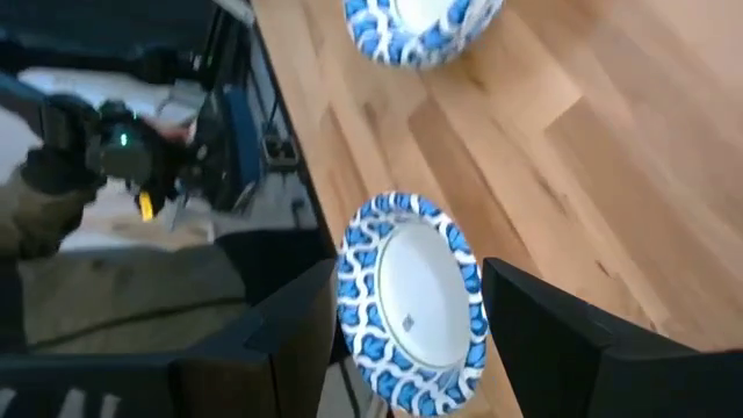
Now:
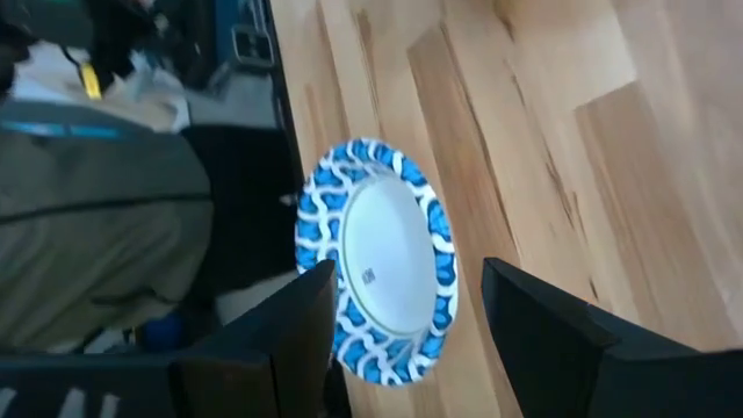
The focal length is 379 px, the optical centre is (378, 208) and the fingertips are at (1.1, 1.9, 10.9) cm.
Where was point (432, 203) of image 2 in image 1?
[449, 226]
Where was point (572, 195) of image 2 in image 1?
[562, 195]
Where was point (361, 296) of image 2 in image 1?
[404, 343]
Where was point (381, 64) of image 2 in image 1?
[387, 138]
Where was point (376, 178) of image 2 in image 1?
[399, 228]
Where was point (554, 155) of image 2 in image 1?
[539, 168]
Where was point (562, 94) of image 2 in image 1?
[532, 122]
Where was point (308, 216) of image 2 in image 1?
[345, 275]
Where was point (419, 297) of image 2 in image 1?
[457, 326]
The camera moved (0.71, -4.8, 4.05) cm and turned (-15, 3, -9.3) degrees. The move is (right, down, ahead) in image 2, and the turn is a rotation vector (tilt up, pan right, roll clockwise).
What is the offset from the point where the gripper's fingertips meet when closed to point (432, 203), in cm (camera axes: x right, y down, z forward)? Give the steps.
Match in image 1: (449, 226)
Lens distortion: small
Corrected for the turn = (449, 226) rotated by (15, -3, 9.3) degrees = (434, 136)
Shift in y = 136 - 203 = -67 px
Pixels from centre = 136 - 208 = -72 px
Depth = (focal length · move down - pixels from centre · move ahead) / shift = (379 · (-4.8) - (-72) · 4.05) / (-67) = (-1819.2 - (-291.6)) / (-67) = -1527.6 / (-67) = 22.8 cm
Right of the camera = (x - centre x) · depth / focal length = (432 - 378) · 22.8 / 379 = 3.2 cm
Down from the camera = (y - centre y) · depth / focal length = (203 - 208) · 22.8 / 379 = -0.3 cm
From the fingertips = (right, down, depth) - fingertips = (3.2, -0.3, 22.8) - (1.1, 1.9, 10.9) = (2.1, -2.2, 11.9) cm
Between the fingers? no
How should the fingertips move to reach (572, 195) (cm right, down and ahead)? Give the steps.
Match in image 1: (562, 195)
Lens distortion: small
Corrected for the turn = (562, 195) rotated by (15, -3, 9.3) degrees = (552, 124)
Shift in y = 124 - 195 = -71 px
Pixels from centre = 124 - 208 = -84 px
Depth = (focal length · move down - pixels from centre · move ahead) / shift = (379 · (-4.8) - (-84) · 4.05) / (-71) = (-1819.2 - (-340.2)) / (-71) = -1479 / (-71) = 20.8 cm
Right of the camera ≈ 10.8 cm
Down from the camera ≈ -0.7 cm
From the fingertips = (right, down, depth) - fingertips = (10.8, -0.7, 20.8) - (1.1, 1.9, 10.9) = (9.7, -2.6, 9.9) cm
Between the fingers? no
